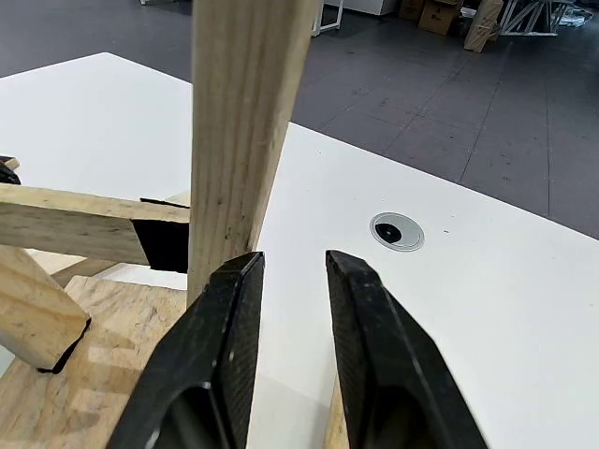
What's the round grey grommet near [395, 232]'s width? I'd say 5.9 cm.
